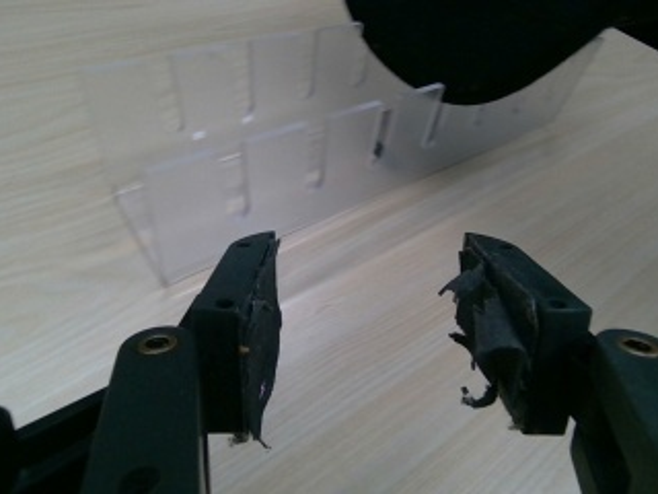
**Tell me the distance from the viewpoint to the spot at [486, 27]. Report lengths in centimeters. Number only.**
20.0

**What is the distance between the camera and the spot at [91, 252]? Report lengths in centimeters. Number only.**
20.2

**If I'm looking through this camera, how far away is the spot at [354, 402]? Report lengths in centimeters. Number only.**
17.6

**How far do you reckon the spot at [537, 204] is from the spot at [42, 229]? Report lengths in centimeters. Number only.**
27.3

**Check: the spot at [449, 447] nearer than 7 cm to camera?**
no

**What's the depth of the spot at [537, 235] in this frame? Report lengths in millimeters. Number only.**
257

